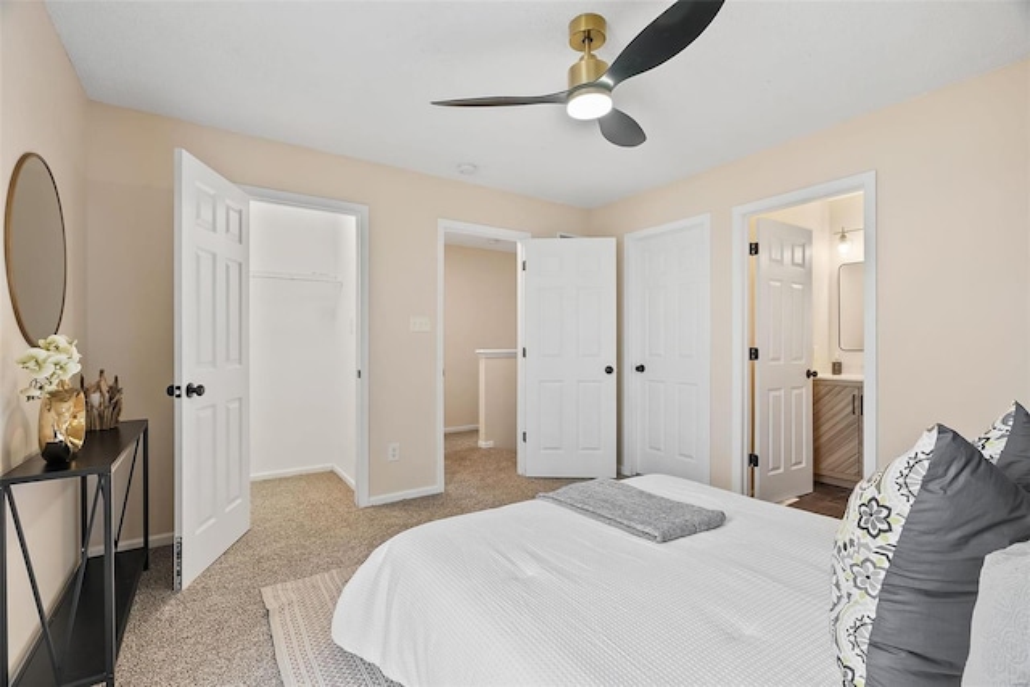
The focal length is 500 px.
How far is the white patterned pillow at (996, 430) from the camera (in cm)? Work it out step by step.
Edge pixels: (1018, 403), (975, 446)
Actual size ≈ 12.3 cm
Size in the image = sqrt((1018 - 975)^2 + (446 - 403)^2) = 61 px
Depth = focal length * actual size / size in the image = 500 * 12.3 / 61 = 100.8 cm
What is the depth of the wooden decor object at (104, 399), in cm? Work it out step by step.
Edge pixels: (101, 368), (101, 430)
Actual size ≈ 27.2 cm
Size in the image = 430 - 368 = 62 px
Depth = focal length * actual size / size in the image = 500 * 27.2 / 62 = 219.4 cm
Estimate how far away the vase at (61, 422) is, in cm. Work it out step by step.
Edge pixels: (61, 387), (61, 467)
Actual size ≈ 26.9 cm
Size in the image = 467 - 387 = 80 px
Depth = focal length * actual size / size in the image = 500 * 26.9 / 80 = 168.1 cm
